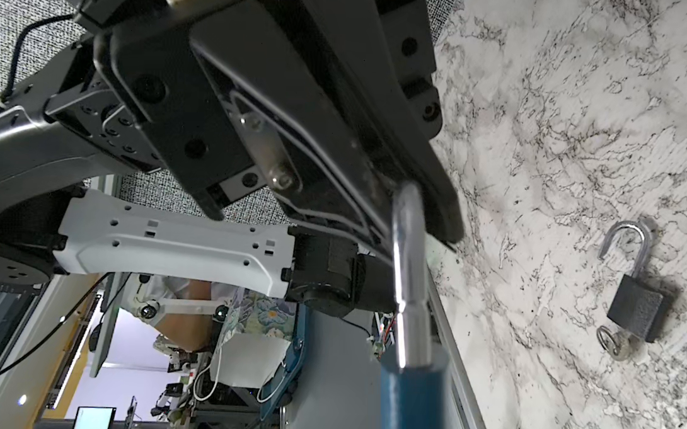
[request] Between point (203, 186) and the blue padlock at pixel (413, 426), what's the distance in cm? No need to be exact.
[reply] 11
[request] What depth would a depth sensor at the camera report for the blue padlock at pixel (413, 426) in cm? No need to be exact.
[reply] 7
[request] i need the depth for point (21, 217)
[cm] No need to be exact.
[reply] 40
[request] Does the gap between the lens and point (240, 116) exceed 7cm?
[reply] Yes.
